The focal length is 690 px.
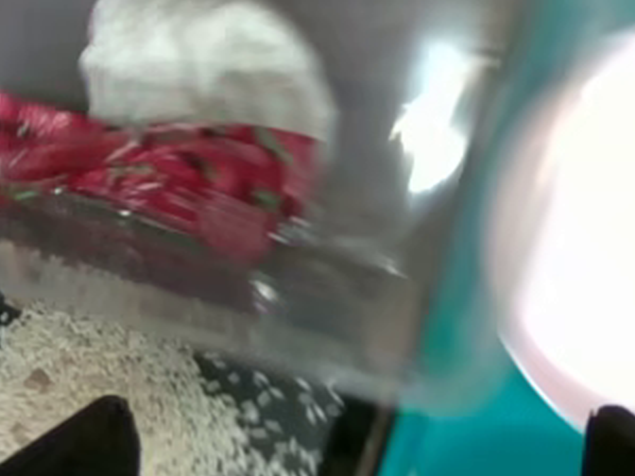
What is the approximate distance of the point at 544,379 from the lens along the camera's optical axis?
292 mm

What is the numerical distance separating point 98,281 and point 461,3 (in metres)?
0.186

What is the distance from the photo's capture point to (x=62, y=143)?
0.258m

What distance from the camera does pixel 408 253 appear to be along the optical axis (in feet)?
0.967

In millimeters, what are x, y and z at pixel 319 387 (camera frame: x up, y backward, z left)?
(-66, -312, -2)

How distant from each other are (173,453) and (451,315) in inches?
5.44

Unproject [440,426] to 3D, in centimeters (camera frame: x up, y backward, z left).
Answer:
(-8.4, -31.5, -5.6)

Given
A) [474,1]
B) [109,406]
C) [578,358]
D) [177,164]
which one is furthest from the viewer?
[578,358]

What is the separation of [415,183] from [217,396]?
128 mm

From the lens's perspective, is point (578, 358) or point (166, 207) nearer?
point (166, 207)

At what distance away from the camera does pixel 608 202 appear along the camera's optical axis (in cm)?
28.6

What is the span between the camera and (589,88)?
26.4 cm

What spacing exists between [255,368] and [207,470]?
0.174ft

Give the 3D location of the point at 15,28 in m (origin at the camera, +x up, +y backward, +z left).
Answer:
(0.086, -0.285, 0.123)

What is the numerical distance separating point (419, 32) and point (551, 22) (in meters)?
0.054

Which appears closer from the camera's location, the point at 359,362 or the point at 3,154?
the point at 3,154

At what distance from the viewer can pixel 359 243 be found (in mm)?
295

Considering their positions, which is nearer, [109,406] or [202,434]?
[109,406]

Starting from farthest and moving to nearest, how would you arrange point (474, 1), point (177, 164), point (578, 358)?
point (578, 358)
point (474, 1)
point (177, 164)

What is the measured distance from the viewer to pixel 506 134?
10.92 inches

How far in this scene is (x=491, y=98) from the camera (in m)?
0.281

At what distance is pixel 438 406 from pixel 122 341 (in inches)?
5.60

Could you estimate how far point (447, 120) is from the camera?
28.4cm
